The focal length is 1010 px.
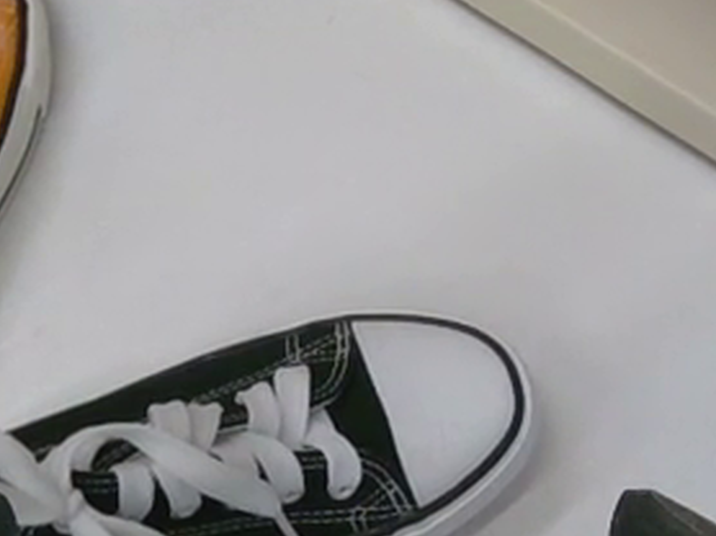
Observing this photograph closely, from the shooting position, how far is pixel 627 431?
0.37 m

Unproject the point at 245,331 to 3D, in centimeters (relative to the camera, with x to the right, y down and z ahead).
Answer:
(-4.2, 2.4, 37.8)

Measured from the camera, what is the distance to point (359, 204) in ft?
1.34

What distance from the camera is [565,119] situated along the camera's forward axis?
43.3 cm

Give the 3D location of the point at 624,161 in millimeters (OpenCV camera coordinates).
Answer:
(110, -43, 426)

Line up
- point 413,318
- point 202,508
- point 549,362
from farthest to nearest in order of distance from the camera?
point 549,362, point 413,318, point 202,508

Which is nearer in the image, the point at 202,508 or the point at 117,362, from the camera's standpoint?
the point at 202,508

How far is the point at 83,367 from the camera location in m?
0.37

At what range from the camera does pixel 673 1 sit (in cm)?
43.2

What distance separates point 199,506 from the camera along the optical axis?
0.28 m

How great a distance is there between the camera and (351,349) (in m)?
0.34

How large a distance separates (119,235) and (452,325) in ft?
0.45

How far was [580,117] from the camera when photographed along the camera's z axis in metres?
0.43

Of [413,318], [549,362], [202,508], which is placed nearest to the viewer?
[202,508]

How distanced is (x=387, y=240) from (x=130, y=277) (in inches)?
3.96

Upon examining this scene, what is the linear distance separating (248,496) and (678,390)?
0.18m

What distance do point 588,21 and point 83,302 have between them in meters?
0.23

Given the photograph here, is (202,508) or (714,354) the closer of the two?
(202,508)

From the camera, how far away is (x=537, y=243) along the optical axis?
0.41 m

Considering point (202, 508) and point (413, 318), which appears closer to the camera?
point (202, 508)

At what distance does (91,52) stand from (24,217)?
8.1 centimetres

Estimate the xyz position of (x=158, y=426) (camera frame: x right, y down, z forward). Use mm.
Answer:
(-56, 45, 281)

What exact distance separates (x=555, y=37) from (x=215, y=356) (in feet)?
0.67
